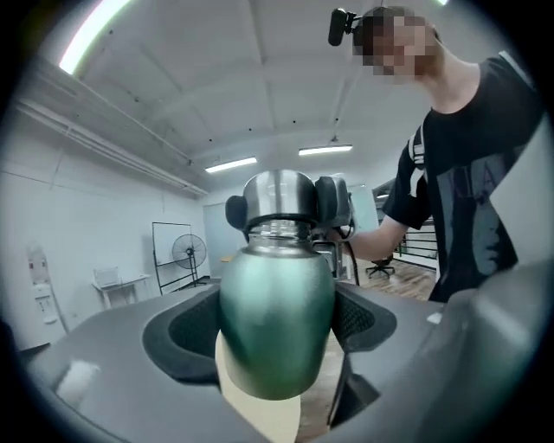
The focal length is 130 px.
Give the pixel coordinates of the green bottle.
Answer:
(277,316)

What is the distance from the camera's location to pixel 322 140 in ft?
10.726

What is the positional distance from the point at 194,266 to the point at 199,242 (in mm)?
620

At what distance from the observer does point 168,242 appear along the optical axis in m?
2.374

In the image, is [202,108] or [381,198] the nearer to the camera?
[202,108]

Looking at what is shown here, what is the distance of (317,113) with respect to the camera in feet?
7.918

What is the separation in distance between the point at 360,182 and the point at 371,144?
1369 millimetres

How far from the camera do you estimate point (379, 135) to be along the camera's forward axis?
10.020ft

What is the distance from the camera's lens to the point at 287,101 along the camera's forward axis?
2.076 m

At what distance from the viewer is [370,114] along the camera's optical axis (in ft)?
7.403

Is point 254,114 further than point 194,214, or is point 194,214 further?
point 194,214

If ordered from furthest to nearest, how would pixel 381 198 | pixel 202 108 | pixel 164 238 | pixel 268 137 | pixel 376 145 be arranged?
pixel 381 198 → pixel 376 145 → pixel 268 137 → pixel 164 238 → pixel 202 108

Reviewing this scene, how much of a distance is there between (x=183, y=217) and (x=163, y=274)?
1642mm

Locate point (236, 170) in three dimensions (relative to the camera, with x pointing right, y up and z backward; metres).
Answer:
(-1.290, 1.607, -3.969)

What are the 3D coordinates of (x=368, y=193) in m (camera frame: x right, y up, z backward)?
(2.980, 0.882, -3.692)

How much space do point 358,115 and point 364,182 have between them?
81.13 inches

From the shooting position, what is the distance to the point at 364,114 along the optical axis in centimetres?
229.0

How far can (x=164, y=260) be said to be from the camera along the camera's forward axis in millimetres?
2191
